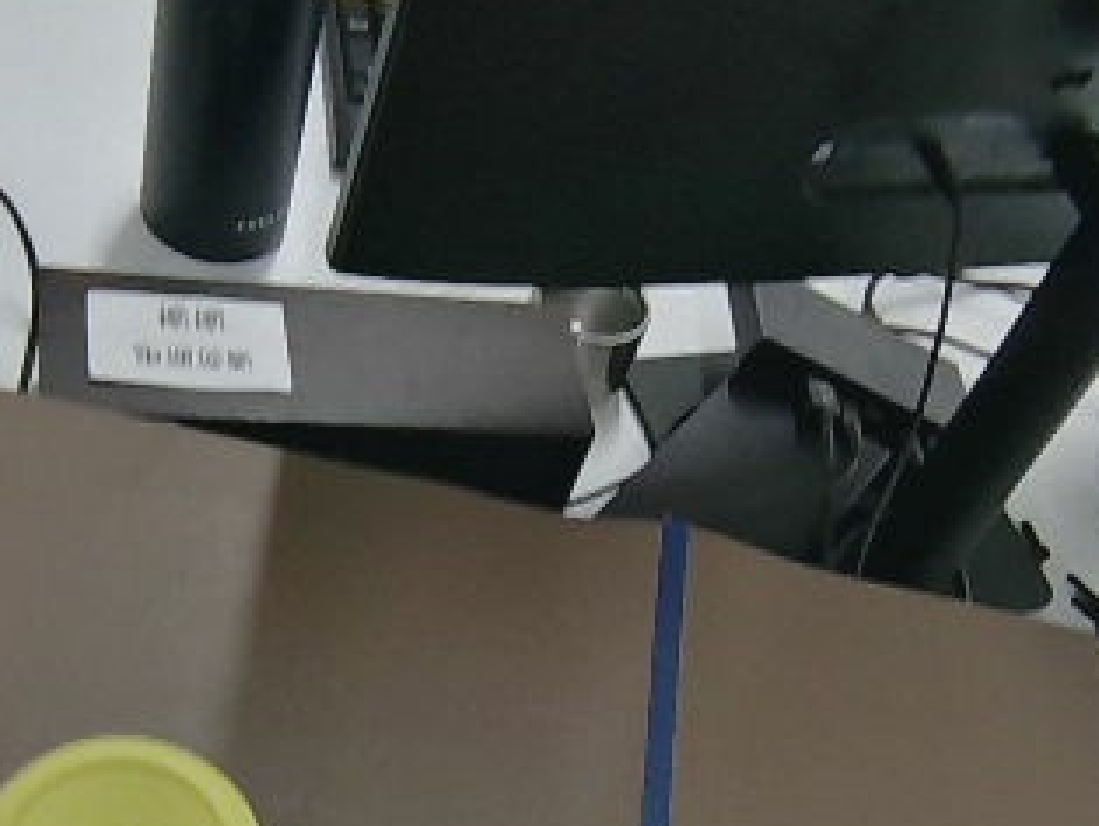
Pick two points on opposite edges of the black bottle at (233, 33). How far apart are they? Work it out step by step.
Actual size ~ 6.7 cm
Edge pixels: (157, 26), (317, 42)
Size in the image = sqrt((317 - 157)**2 + (42 - 26)**2) = 161 px
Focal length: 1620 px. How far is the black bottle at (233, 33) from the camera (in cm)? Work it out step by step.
Distance = focal length * actual size / size in the image = 1620 * 6.7 / 161 = 67.4 cm
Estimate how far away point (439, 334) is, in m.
0.693
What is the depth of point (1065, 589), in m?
0.788
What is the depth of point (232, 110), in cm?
70.3
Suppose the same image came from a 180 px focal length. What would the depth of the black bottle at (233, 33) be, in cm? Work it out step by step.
Distance = focal length * actual size / size in the image = 180 * 6.7 / 161 = 7.5 cm
